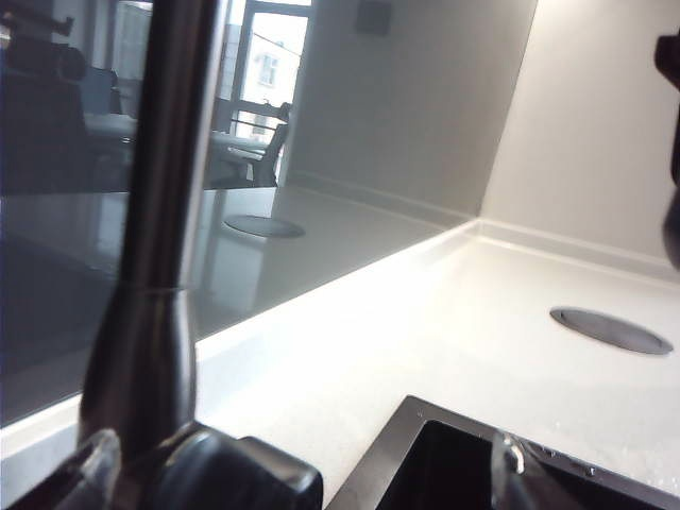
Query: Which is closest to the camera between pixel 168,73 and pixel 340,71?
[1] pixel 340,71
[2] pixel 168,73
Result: 2
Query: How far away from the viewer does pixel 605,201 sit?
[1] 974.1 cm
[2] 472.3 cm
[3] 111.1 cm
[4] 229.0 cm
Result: 3
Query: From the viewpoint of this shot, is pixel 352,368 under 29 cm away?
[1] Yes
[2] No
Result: 2
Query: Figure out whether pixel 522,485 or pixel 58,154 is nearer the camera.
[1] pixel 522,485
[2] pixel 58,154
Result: 1
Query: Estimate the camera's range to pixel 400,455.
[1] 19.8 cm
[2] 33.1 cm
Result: 2
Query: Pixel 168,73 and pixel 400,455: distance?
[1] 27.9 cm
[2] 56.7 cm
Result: 1
